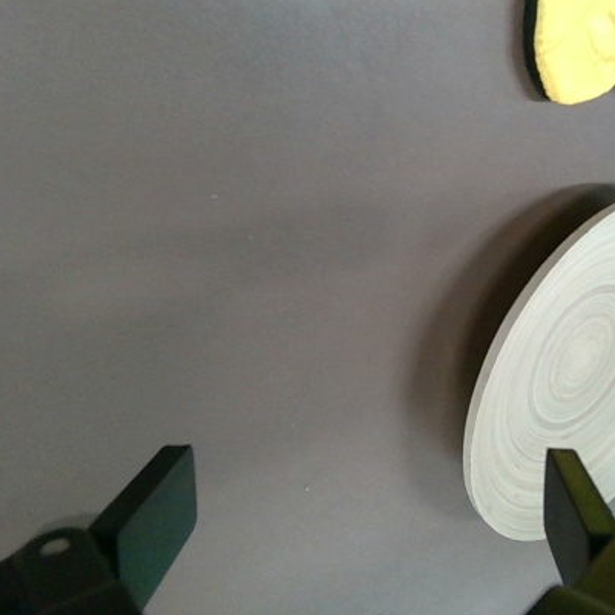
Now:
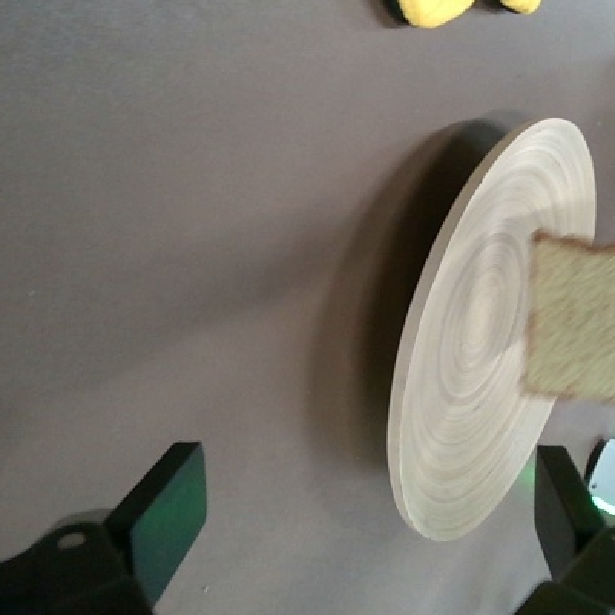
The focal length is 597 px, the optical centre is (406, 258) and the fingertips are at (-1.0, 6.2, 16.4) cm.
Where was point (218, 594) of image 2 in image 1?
[315, 497]
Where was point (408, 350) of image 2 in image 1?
[496, 350]
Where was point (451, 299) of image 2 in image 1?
[554, 328]
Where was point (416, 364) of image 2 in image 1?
[505, 368]
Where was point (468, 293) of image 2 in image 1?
[572, 330]
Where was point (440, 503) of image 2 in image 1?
[511, 505]
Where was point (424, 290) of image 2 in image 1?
[519, 305]
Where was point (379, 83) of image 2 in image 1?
[517, 142]
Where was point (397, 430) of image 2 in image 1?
[474, 417]
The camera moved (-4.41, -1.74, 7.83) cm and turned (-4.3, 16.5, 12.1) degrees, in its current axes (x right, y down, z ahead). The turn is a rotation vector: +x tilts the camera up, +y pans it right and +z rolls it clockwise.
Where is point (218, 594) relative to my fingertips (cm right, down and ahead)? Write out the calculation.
Same point in image 1: (315, 497)
Lens distortion: small
Corrected for the turn = (315, 497) rotated by (4.3, -16.5, -12.1) degrees = (185, 495)
Disparity in y = 495 - 594 = -99 px
Pixels from centre = 495 - 258 = 237 px
Depth = (focal length · move down - pixels from centre · move ahead) / disparity = (597 · (-1.74) - 237 · 7.83) / (-99) = (-1038.78 - 1855.71) / (-99) = -2894.49 / (-99) = 29.2 cm
Right of the camera ≈ -9.4 cm
Down from the camera ≈ 16.6 cm
Offset = (right, down, depth) - fingertips = (-9.4, 16.6, 29.2) - (-1.0, 6.2, 16.4) = (-8.4, 10.4, 12.8) cm
Would the fingertips close on that exact spot? no
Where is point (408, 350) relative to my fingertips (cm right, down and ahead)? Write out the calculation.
Same point in image 1: (496, 350)
Lens distortion: small
Corrected for the turn = (496, 350) rotated by (4.3, -16.5, -12.1) degrees = (336, 302)
Disparity in x = 336 - 408 = -72 px
Pixels from centre = 336 - 406 = -70 px
Depth = (focal length · move right - pixels from centre · move ahead) / disparity = (597 · (-4.41) - (-70) · 7.83) / (-72) = (-2632.77 - (-548.1)) / (-72) = -2084.67 / (-72) = 29.0 cm
Right of the camera = (x - centre x) · depth / focal length = (408 - 406) · 29.0 / 597 = 0.1 cm
Down from the camera = (y - centre y) · depth / focal length = (350 - 258) · 29.0 / 597 = 4.5 cm
Offset = (right, down, depth) - fingertips = (0.1, 4.5, 29.0) - (-1.0, 6.2, 16.4) = (1.1, -1.7, 12.6) cm
Would the fingertips close on that exact spot? no
